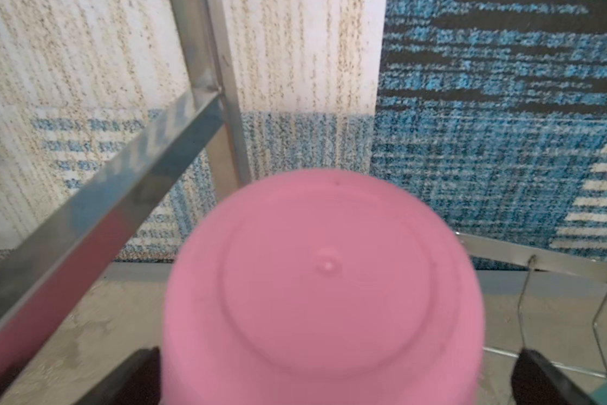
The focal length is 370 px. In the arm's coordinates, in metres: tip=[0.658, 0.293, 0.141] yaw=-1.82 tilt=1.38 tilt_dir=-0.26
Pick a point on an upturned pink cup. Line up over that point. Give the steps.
Upturned pink cup: pixel (330, 285)
Spot straight below the gripper: (332, 377)
Gap right in the picture ≈ -0.001 m
Gap up in the picture ≈ -0.004 m
Picture right, in the arm's axes = (cos(yaw), sin(yaw)) = (cos(-1.82), sin(-1.82)) = (-0.247, -0.969)
Picture up, in the arm's axes = (-sin(yaw), cos(yaw)) = (0.969, -0.247)
Move = gap right × picture right + gap up × picture up = -0.001 × (-0.247, -0.969) + (-0.004) × (0.969, -0.247) = (-0.004, 0.002) m
New position = tip + move = (0.658, 0.293) + (-0.004, 0.002) = (0.654, 0.295) m
Distance to move = √((-0.004)² + 0.002²) = 0.004 m
Already lined up (within 0.02 m)? 0.004 < 0.02, so yes
